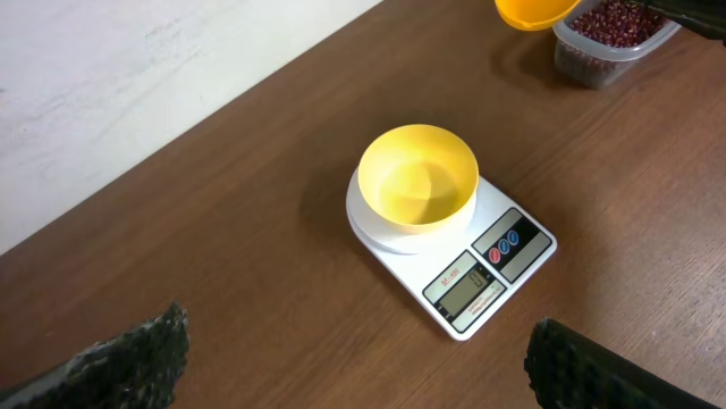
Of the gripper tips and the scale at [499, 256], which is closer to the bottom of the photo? the gripper tips
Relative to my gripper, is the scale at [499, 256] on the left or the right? right
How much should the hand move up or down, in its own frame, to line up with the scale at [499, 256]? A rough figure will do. down by 14 centimetres
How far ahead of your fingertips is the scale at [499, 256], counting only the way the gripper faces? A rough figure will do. 25 centimetres
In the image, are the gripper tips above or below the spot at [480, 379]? above
